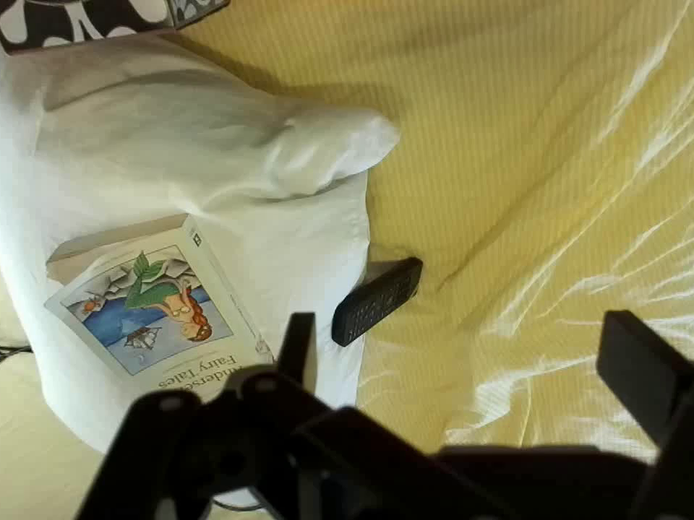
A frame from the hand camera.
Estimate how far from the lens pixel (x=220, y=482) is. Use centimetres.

It's about 11.5 cm away.

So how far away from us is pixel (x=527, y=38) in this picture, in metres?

0.502 m.

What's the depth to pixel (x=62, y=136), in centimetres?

44.6 cm.

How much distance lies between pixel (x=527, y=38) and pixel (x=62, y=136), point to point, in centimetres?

That's roughly 42.5 cm.

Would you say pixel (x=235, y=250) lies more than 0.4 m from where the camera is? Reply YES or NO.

YES

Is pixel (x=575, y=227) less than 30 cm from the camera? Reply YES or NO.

NO

